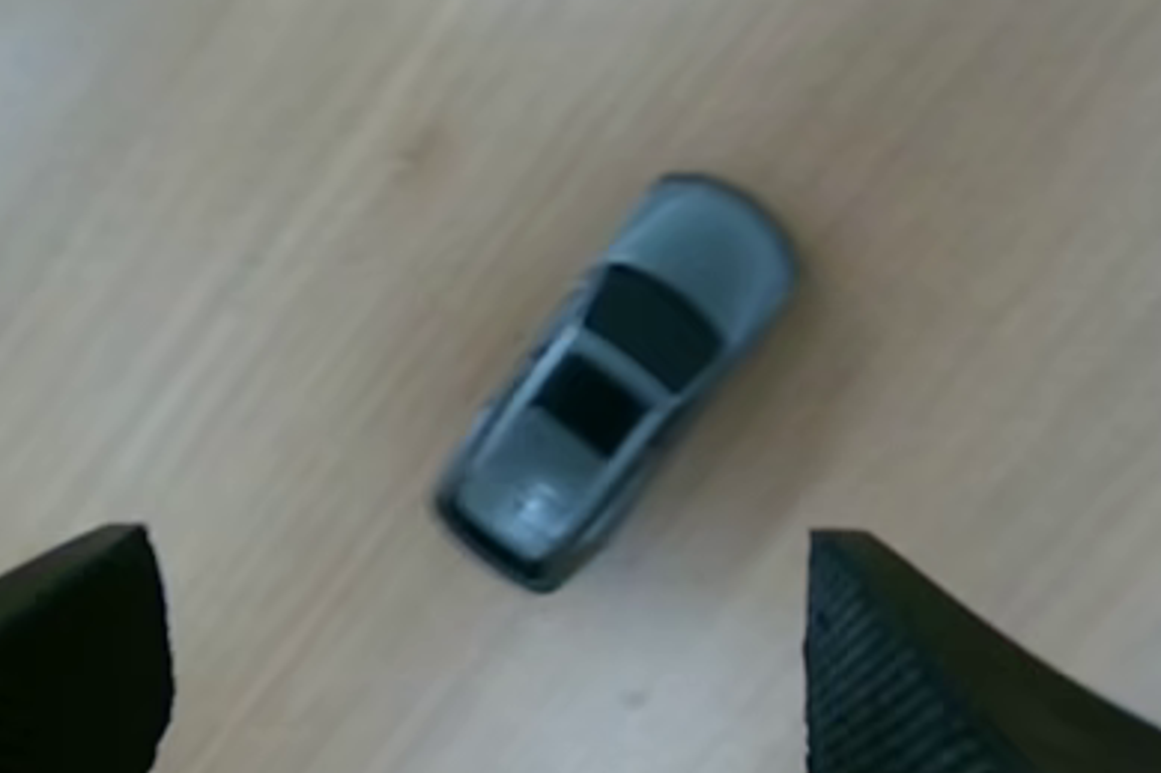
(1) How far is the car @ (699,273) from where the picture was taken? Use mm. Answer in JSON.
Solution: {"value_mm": 171}
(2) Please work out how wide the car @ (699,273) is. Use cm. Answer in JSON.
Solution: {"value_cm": 2.5}
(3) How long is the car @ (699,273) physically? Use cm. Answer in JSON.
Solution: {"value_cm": 6.8}
